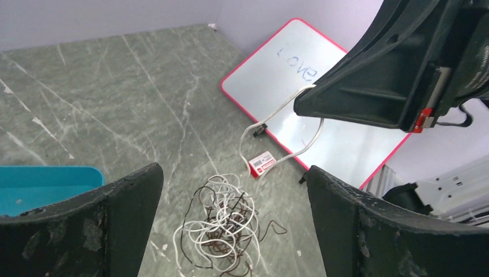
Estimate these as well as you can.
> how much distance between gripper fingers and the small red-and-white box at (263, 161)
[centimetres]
About 39.5 centimeters.
